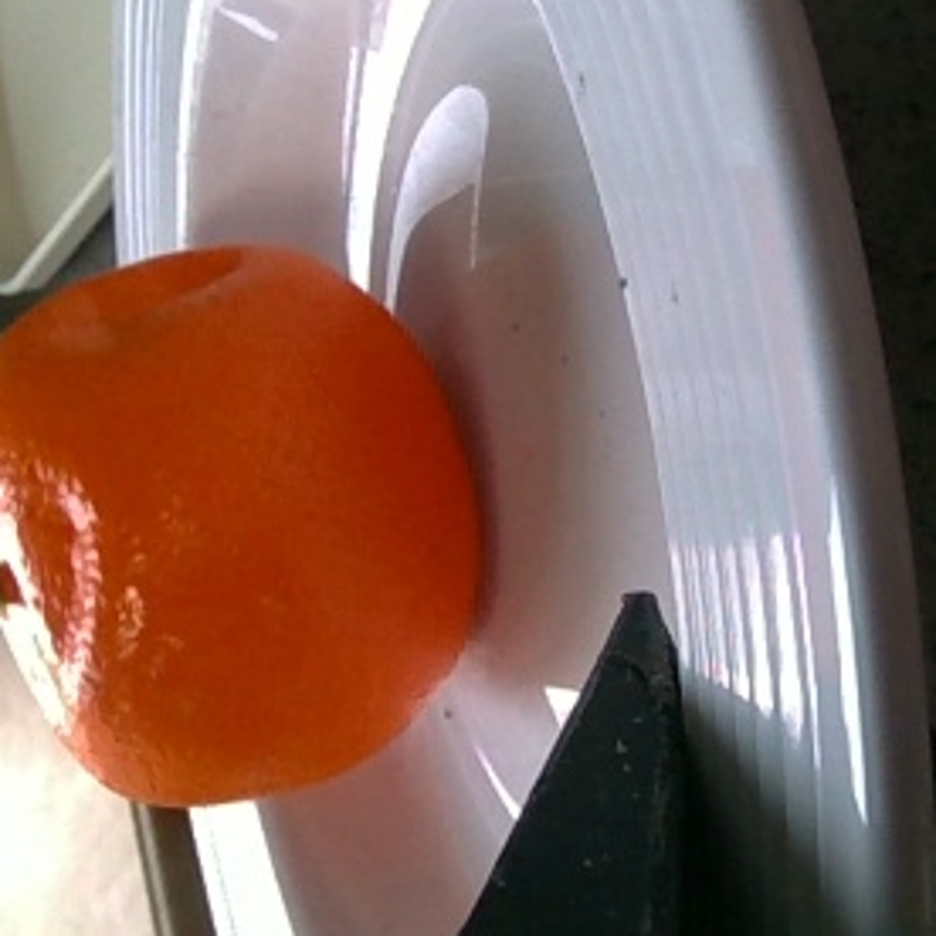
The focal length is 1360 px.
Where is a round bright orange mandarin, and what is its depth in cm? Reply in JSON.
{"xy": [208, 449], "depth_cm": 14.6}
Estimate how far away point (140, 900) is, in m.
0.32
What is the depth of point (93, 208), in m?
0.34
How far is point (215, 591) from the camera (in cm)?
14.4
